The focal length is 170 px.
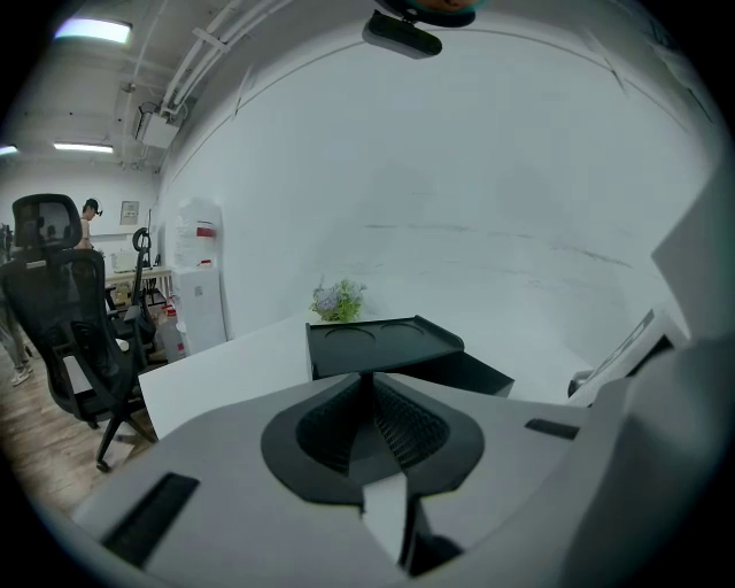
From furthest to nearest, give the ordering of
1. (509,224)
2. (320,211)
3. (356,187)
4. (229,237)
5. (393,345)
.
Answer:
1. (229,237)
2. (320,211)
3. (356,187)
4. (509,224)
5. (393,345)

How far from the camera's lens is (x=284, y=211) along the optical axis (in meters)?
0.69

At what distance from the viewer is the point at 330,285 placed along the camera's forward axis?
0.65 m

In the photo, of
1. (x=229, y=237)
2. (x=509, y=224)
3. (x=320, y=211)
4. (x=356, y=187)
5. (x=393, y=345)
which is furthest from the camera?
(x=229, y=237)

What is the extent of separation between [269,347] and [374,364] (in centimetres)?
25.9

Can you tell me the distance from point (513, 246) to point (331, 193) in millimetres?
626

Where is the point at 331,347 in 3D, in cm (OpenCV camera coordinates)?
(-4.8, 8.0, 23.5)

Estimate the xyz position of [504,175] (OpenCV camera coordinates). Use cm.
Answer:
(40.6, -33.8, 36.7)

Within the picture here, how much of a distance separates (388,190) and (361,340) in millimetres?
479

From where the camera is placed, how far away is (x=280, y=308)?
30.89 inches

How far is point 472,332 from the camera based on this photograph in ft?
1.55

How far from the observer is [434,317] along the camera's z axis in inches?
20.31

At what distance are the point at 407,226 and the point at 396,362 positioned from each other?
42.4 cm

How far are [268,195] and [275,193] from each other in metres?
0.05

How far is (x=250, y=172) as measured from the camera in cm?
75.6

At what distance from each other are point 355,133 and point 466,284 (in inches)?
25.90

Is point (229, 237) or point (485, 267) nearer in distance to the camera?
point (485, 267)

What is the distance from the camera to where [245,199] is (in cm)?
79.6

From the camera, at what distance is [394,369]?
20.1 centimetres

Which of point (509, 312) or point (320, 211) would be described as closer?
point (509, 312)

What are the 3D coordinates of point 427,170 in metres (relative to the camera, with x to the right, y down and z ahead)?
(0.191, -0.370, 0.453)

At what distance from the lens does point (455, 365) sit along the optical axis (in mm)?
245

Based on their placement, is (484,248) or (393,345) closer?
(393,345)
